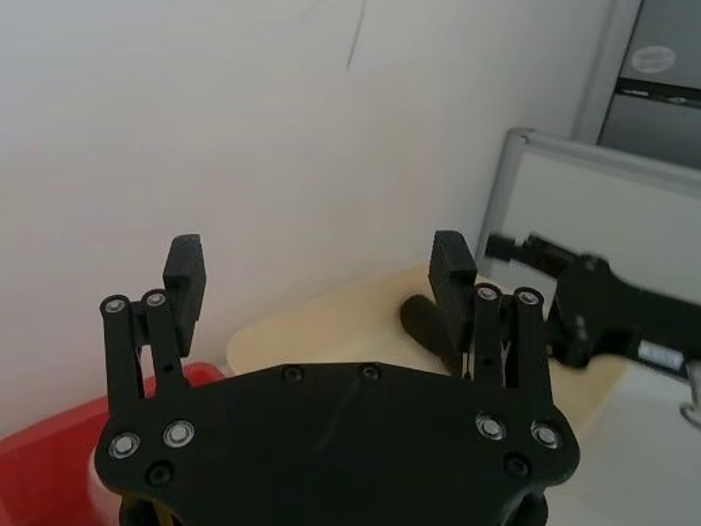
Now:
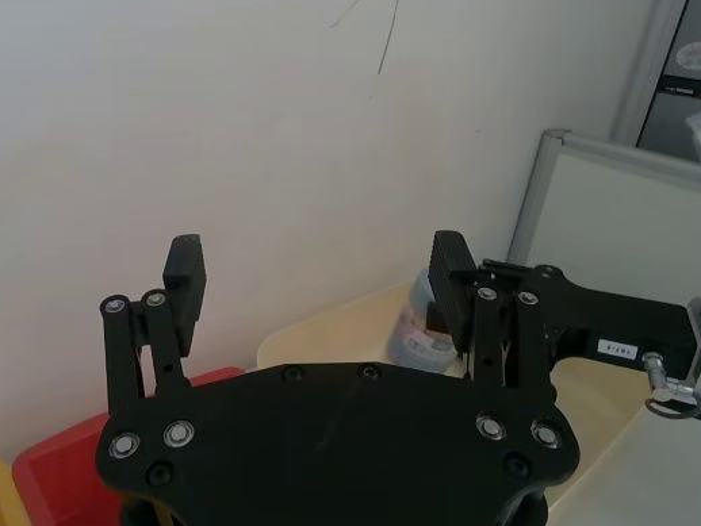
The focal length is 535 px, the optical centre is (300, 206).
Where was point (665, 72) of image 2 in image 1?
[621, 75]
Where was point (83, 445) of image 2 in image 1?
[44, 445]
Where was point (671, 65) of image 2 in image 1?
[627, 68]
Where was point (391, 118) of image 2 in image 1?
[360, 113]
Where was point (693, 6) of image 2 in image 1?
[647, 10]
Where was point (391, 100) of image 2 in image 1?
[360, 95]
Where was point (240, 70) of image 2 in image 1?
[207, 59]
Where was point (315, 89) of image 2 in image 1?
[284, 81]
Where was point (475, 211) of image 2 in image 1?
[443, 209]
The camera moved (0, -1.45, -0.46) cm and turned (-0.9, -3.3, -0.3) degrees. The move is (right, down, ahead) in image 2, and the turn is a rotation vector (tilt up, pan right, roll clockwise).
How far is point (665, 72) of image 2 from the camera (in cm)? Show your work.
Same point in image 1: (621, 75)
Lens distortion: small
Without the rotation = (621, 75) rotated by (0.9, 3.3, 0.3) degrees = (667, 63)
Parallax in y = 63 - 72 = -9 px, too small to triangulate
Depth by eye ≈ 84.5 cm
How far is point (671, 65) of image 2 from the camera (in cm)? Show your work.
Same point in image 1: (627, 68)
Lens distortion: small
Without the rotation = (627, 68) rotated by (0.9, 3.3, 0.3) degrees = (673, 55)
Parallax in y = 55 - 65 = -10 px
Pixels from centre = 55 - 206 = -151 px
Depth = (focal length * move down - pixels from centre * move ahead) / parallax = (535 * (-1.45) - (-151) * (-0.46)) / (-10) = (-775.75 - 69.46) / (-10) = -845.21 / (-10) = 84.5 cm
